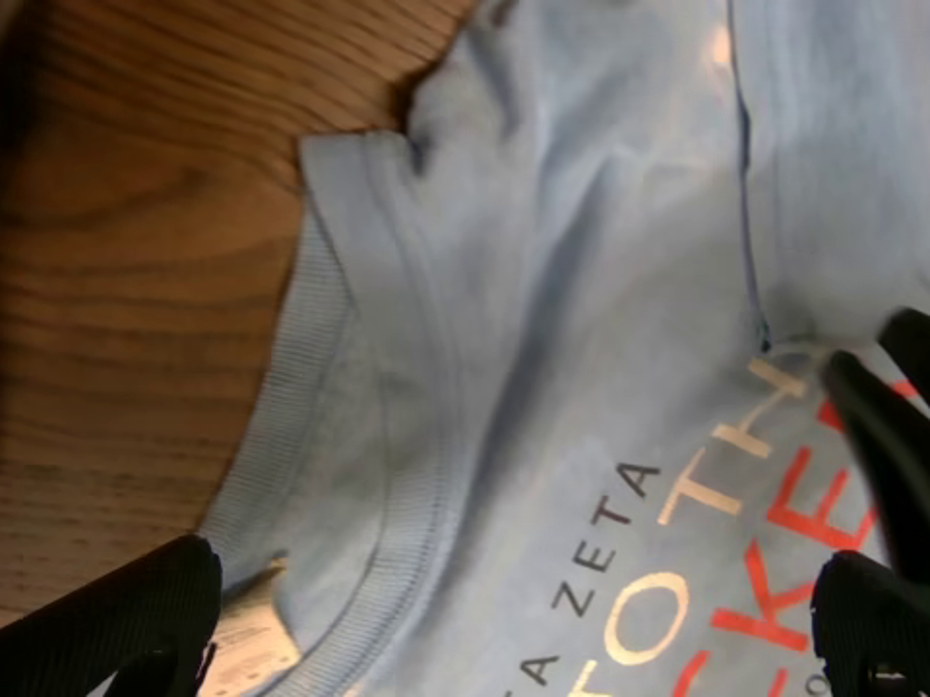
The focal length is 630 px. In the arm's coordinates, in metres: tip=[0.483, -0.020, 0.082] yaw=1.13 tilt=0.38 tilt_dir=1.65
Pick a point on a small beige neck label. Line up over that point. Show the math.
Small beige neck label: at (258, 651)
Going straight down, the gripper lands at: (415, 391)
Error right in the image ≈ -0.047 m
Error up in the image ≈ -0.071 m
Image right, in the arm's axes = (cos(yaw), sin(yaw)) = (cos(1.13), sin(1.13)) = (0.427, 0.904)
Image up, in the arm's axes = (-sin(yaw), cos(yaw)) = (-0.904, 0.427)
Move = error right × image right + error up × image up = -0.047 × (0.427, 0.904) + (-0.071) × (-0.904, 0.427) = (0.044, -0.073) m
New position = tip + move = (0.483, -0.020) + (0.044, -0.073) = (0.527, -0.093) m
Length of the move = √(0.044² + (-0.073)²) = 0.085 m
Lined up already (within 0.02 m)? 0.085 ≥ 0.02, so no
